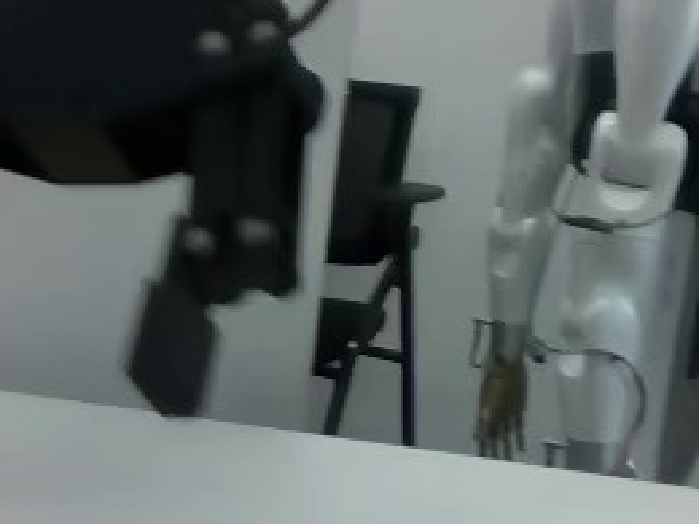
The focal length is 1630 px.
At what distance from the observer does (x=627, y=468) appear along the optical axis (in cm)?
194.4

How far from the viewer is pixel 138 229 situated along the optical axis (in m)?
0.840

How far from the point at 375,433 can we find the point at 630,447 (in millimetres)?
960

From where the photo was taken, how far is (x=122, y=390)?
0.857 metres

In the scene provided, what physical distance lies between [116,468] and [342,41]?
24.8 cm

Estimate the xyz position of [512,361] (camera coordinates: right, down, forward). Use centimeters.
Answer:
(24.4, 15.0, 250.4)

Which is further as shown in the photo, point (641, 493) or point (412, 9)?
point (412, 9)

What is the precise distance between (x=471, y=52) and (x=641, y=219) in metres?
0.900

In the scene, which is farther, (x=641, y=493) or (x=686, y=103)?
(x=686, y=103)

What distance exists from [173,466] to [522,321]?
178.0cm

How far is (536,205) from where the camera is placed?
7.950 ft

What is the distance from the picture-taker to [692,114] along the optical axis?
1992 millimetres

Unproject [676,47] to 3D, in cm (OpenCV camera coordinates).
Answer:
(36.3, -24.2, 188.2)

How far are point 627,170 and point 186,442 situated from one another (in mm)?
1202

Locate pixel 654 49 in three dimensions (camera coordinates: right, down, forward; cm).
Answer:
(34.0, -23.9, 188.1)

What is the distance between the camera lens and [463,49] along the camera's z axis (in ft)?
8.904

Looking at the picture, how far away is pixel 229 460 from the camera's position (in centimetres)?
74.5

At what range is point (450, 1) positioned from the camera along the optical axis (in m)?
2.697

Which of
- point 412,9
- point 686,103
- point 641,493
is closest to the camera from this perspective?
point 641,493

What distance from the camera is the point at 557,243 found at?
2.008 m

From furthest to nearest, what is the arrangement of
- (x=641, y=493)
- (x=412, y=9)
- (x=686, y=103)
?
1. (x=412, y=9)
2. (x=686, y=103)
3. (x=641, y=493)

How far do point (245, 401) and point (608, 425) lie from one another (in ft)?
3.653
